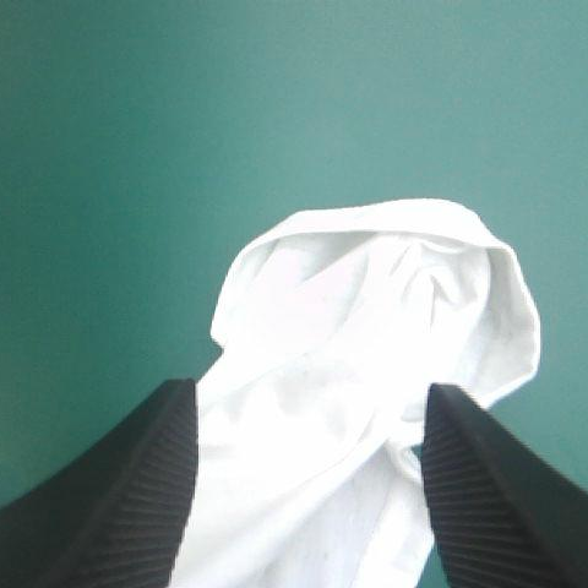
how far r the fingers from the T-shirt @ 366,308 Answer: It measures 3.8 inches.
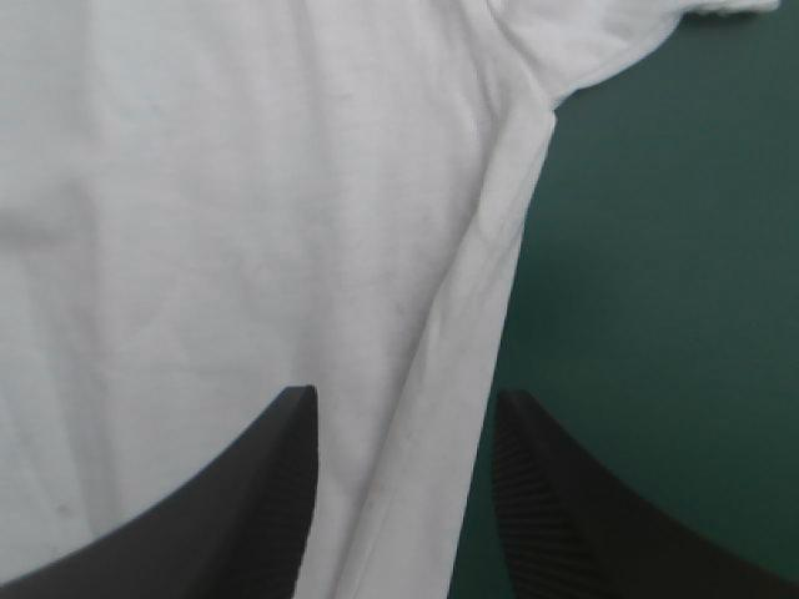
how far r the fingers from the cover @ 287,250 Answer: It measures 3.1 inches.
